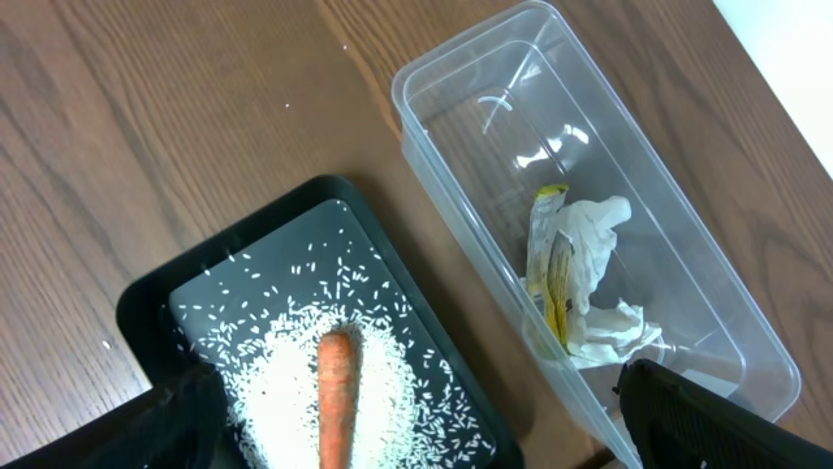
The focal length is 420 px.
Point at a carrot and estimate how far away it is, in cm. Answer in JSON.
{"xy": [336, 356], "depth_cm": 31.2}
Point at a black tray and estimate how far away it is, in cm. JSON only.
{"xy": [151, 323], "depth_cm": 31.6}
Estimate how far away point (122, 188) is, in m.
0.33
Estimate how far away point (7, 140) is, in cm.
32.7
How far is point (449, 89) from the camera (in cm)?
33.3
